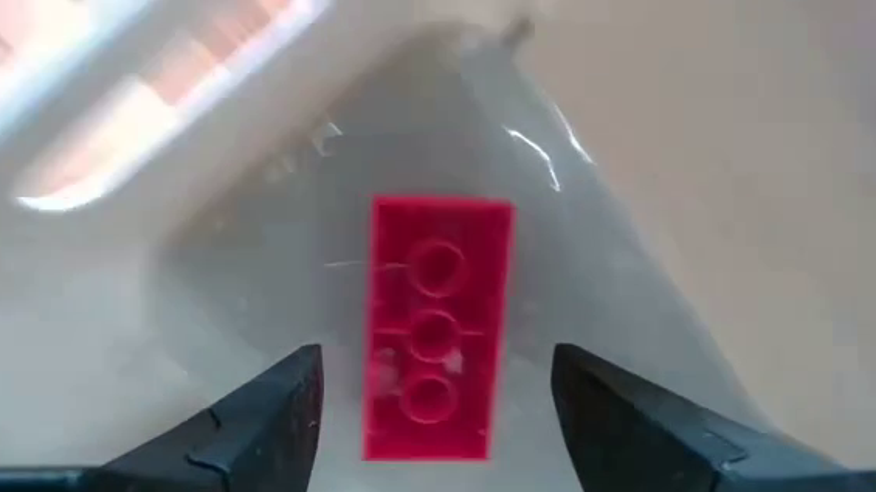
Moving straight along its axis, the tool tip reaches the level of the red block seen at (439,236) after 0.5 inches.
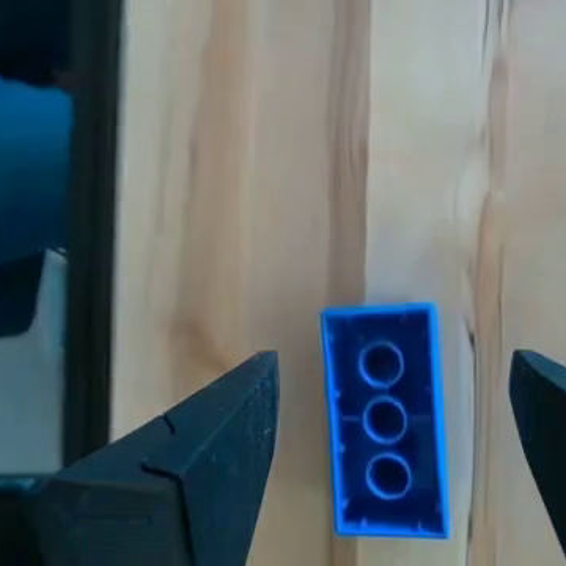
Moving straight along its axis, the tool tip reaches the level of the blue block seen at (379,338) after 1.1 inches.
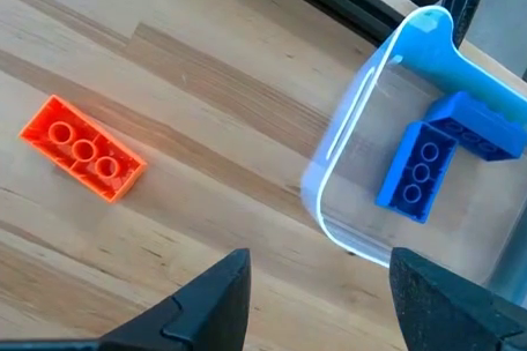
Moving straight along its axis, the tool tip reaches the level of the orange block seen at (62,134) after 5.0 inches.
